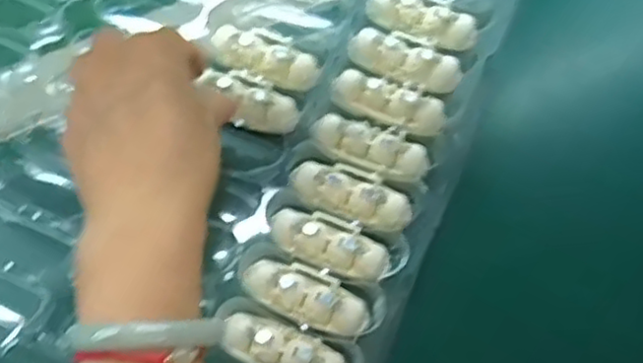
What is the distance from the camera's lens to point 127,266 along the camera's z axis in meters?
0.237

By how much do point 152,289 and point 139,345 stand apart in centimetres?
2.1

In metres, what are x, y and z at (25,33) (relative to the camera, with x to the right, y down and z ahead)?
(-0.178, -0.088, 0.396)

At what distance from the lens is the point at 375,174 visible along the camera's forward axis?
1.216 feet

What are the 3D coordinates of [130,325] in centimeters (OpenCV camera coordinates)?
(-6.8, 5.1, 22.9)

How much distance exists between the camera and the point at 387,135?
1.246 feet

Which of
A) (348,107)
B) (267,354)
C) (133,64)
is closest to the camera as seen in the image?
(133,64)

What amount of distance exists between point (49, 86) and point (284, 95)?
13.3 centimetres

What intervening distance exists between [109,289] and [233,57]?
194 millimetres

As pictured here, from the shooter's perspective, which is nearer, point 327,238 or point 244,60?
point 327,238

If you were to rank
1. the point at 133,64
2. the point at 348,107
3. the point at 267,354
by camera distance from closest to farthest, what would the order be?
1. the point at 133,64
2. the point at 267,354
3. the point at 348,107

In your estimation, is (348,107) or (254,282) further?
(348,107)

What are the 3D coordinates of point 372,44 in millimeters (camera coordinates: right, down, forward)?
(28, -77, 405)

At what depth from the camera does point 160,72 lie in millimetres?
279

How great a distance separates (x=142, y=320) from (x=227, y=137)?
17.4cm

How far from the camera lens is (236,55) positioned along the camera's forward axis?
15.43 inches

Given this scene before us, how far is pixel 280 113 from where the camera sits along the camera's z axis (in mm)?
381

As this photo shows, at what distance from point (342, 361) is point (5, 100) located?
236mm

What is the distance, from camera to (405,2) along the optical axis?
422mm

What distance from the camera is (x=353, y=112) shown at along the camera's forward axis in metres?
0.392

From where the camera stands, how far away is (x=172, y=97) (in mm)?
277

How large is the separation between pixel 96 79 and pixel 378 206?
6.21 inches

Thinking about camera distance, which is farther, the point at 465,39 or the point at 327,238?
the point at 465,39
